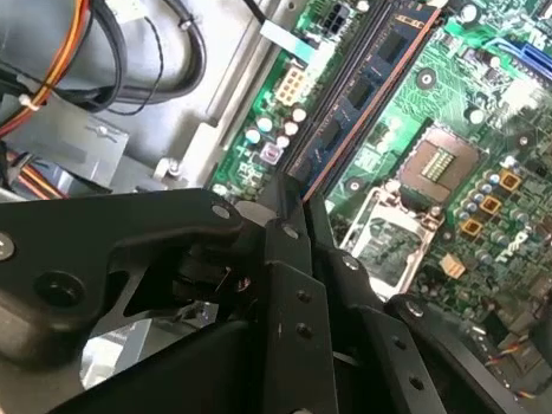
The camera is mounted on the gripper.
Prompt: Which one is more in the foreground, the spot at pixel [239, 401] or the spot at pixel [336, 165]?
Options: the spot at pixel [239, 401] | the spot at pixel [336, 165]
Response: the spot at pixel [239, 401]

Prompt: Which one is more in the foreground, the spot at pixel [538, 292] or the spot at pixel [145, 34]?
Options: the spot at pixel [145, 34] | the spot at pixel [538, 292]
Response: the spot at pixel [145, 34]

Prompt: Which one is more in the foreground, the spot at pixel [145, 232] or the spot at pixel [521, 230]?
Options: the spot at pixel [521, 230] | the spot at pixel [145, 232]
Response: the spot at pixel [145, 232]

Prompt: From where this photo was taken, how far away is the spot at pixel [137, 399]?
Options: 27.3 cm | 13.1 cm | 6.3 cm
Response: 6.3 cm

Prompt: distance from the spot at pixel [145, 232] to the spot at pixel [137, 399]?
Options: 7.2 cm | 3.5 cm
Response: 3.5 cm

